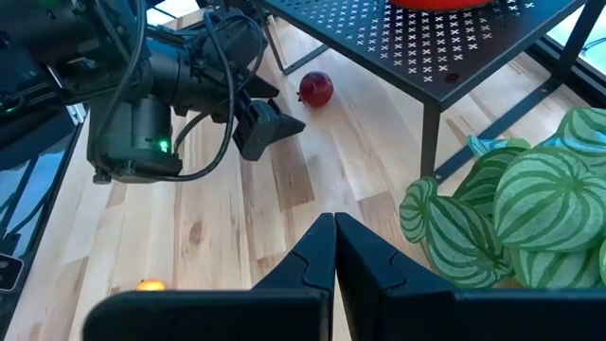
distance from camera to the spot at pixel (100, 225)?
approximately 42.8 cm

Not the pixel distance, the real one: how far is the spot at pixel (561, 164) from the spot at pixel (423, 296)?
approximately 17.3 cm

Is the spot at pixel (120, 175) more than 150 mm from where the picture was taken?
yes

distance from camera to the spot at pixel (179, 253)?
approximately 36.8 cm

